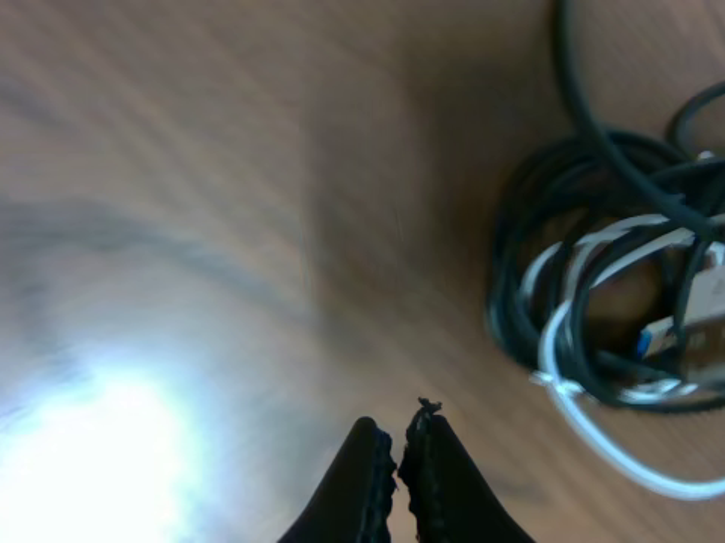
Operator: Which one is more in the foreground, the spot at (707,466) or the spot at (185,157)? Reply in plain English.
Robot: It's the spot at (185,157).
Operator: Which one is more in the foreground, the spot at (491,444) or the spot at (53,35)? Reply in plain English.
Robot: It's the spot at (53,35).
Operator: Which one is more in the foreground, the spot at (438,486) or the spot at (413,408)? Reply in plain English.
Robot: It's the spot at (438,486).
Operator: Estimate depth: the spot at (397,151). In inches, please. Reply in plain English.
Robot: Looks like 6.7 inches.
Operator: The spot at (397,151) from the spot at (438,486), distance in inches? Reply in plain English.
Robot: 5.0 inches or so.
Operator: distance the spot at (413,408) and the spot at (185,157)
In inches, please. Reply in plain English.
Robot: ~4.5 inches
